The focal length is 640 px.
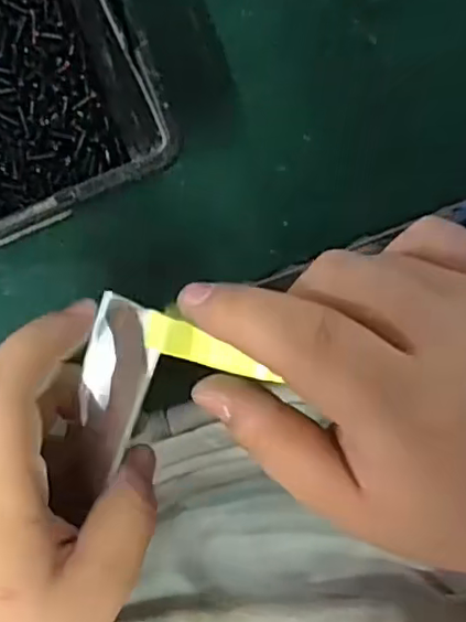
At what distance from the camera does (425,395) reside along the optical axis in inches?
6.82

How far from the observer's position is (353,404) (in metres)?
0.171

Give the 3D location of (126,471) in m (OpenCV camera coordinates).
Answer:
(-0.038, 0.057, 0.217)

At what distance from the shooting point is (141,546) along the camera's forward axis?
208mm

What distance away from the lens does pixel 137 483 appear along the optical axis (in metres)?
0.217

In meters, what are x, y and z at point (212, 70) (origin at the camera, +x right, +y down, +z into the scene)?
(-0.012, -0.093, 0.292)

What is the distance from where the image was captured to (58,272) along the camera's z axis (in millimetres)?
277

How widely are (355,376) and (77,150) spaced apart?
15.9cm

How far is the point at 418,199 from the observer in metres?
0.298

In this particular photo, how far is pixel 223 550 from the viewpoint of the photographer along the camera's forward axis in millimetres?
282

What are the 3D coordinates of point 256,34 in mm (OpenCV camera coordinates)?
(5, -106, 295)

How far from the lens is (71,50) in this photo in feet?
0.893

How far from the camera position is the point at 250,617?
0.805 feet

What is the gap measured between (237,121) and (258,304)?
0.133 metres
